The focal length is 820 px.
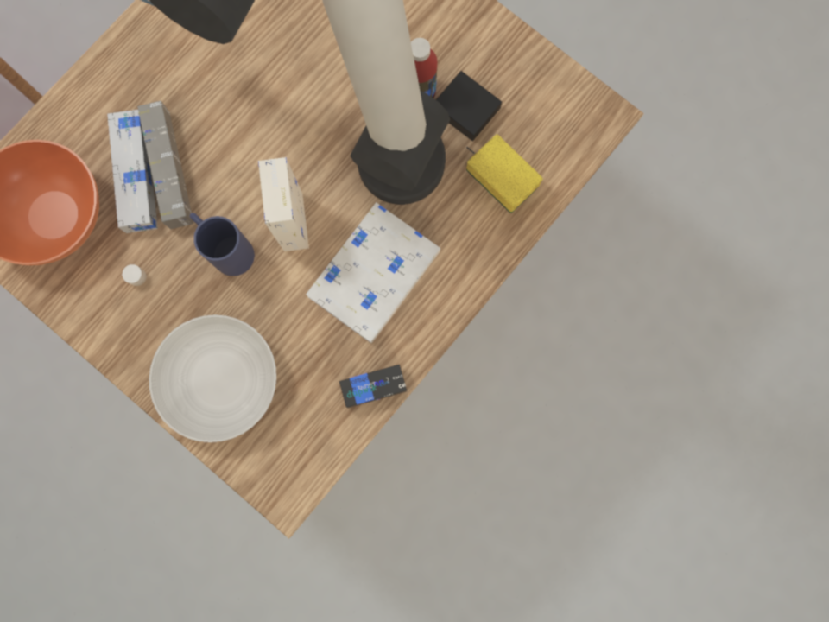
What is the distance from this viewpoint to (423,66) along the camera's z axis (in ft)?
3.949

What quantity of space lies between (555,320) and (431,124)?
98.0cm

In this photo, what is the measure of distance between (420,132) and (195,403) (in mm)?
524

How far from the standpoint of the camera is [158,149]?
1264 mm

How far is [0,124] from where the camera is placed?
6.960 ft

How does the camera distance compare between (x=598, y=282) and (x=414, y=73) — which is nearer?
(x=414, y=73)

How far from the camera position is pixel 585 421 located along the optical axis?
2.002 m

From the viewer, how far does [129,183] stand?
1.263 meters

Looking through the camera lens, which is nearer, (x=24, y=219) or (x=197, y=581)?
(x=24, y=219)

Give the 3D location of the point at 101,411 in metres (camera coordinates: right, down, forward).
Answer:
(-0.763, 0.245, 2.006)

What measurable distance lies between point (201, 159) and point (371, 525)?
40.38 inches

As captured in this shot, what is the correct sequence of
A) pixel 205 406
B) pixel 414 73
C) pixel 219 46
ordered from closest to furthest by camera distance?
pixel 414 73, pixel 205 406, pixel 219 46

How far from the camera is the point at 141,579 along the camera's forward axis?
1945 mm

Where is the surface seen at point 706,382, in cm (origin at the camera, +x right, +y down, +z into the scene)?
(71.6, 17.5, 201.7)

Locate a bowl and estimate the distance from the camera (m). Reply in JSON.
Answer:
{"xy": [44, 202], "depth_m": 1.294}

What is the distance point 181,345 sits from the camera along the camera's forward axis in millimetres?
1240

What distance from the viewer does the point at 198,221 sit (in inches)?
46.93

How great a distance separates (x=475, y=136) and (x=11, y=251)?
2.406 ft
